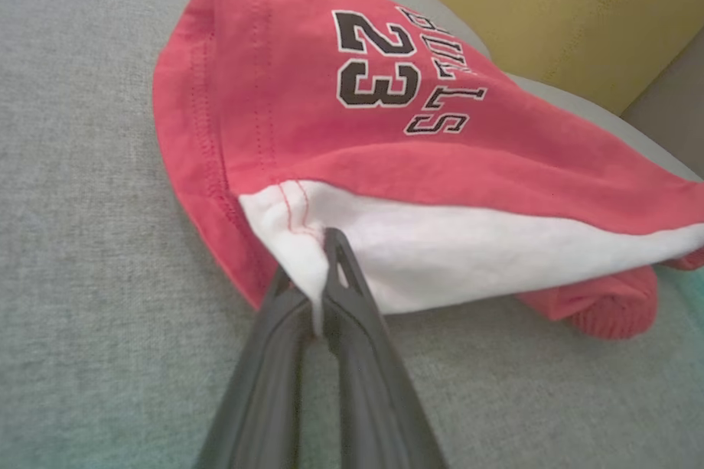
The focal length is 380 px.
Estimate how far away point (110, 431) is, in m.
0.082
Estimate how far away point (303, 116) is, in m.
0.133
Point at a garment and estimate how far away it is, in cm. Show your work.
Pixel: (344, 123)
Endpoints: (154, 86), (647, 279)
Size in the image = √((647 − 154)² + (279 − 86)²) = 529 px
Actual size ≈ 19.8 cm
Distance = focal length × actual size ÷ size in the image = 380 × 19.8 ÷ 529 = 14.2 cm
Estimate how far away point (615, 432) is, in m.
0.135
